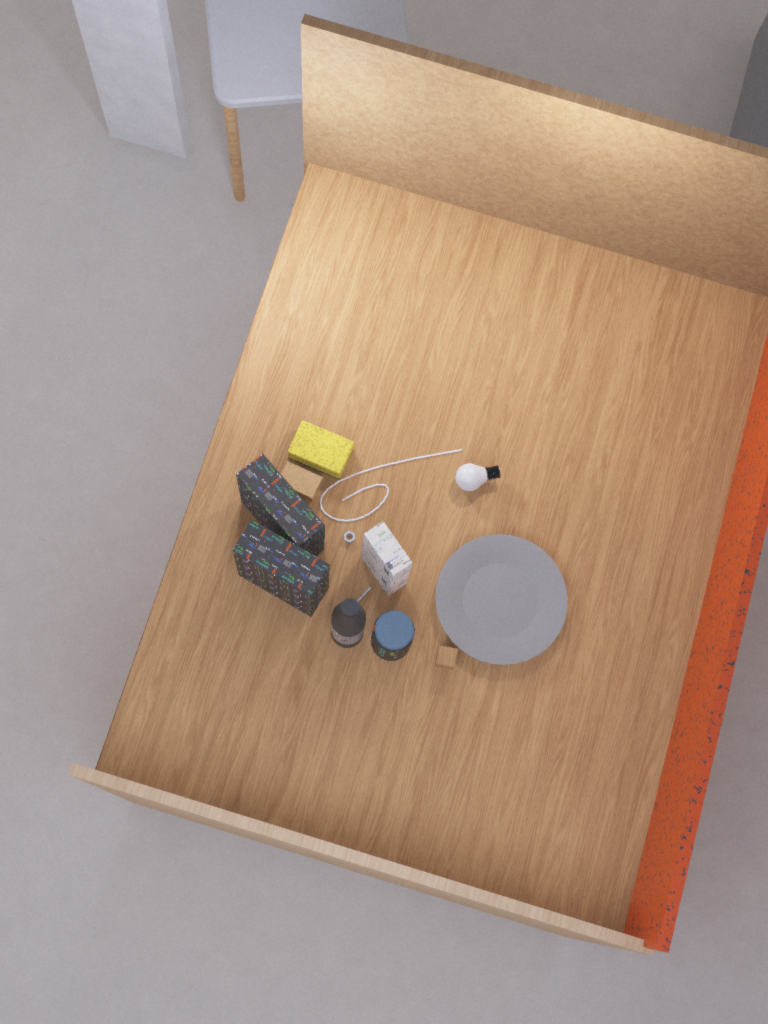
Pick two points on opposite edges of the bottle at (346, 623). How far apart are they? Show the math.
Real span ≈ 5.8 cm
Edge pixels: (331, 623), (365, 623)
Span in pixels = 365 − 331 = 34 px
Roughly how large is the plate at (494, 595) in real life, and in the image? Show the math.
Real span ≈ 23.9 cm
Edge pixels: (442, 569), (560, 628)
Span in pixels = √((560 − 442)² + (628 − 569)²) = 132 px
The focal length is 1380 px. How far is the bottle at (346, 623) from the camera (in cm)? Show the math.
Depth = focal length × real span ÷ span in pixels = 1380 × 5.8 ÷ 34 = 235.4 cm
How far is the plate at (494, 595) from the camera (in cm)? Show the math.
Depth = focal length × real span ÷ span in pixels = 1380 × 23.9 ÷ 132 = 249.9 cm
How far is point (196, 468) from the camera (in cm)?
323.7
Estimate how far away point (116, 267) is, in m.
3.360
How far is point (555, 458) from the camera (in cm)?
260.2
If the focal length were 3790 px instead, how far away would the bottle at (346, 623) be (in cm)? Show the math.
Depth = focal length × real span ÷ span in pixels = 3790 × 5.8 ÷ 34 = 646.5 cm
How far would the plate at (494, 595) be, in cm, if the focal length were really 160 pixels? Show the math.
Depth = focal length × real span ÷ span in pixels = 160 × 23.9 ÷ 132 = 29.0 cm
